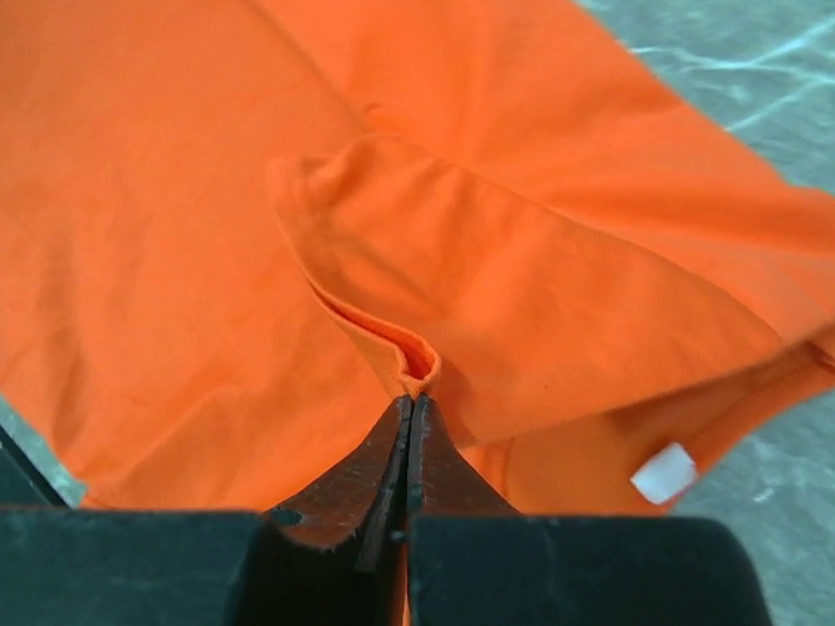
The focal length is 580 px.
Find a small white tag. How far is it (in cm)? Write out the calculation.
Position in the image: (668, 474)
Edges: (642, 493), (689, 457)
Size in the image = √((689 − 642)² + (493 − 457)²) = 59 px
Real size ≈ 2.6 cm
Depth = focal length × real size ÷ size in the image = 580 × 2.6 ÷ 59 = 25.6 cm
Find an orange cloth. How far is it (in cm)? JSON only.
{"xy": [253, 212], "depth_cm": 28.8}
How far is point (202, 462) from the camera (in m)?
0.298
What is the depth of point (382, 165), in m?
0.244
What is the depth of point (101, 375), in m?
0.307
